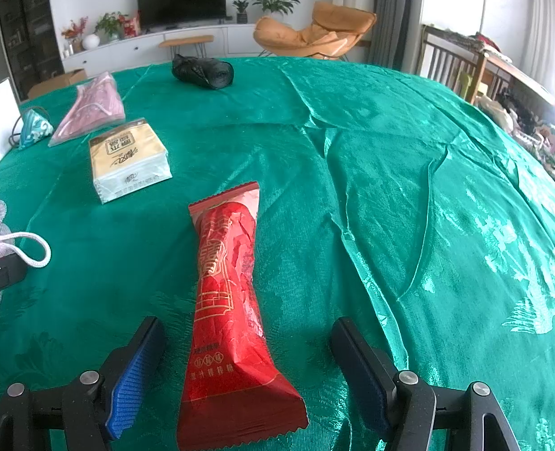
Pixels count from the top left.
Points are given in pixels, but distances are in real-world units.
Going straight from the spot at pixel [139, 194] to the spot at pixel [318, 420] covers 6.7 inches.
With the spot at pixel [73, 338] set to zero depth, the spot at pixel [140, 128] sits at 3.7 inches.
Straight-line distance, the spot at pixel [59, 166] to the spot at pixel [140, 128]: 3.9 inches.
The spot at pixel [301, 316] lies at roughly 4.7 inches from the camera.
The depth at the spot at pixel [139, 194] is 6.8 inches.
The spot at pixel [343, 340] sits 3.8 inches from the camera.
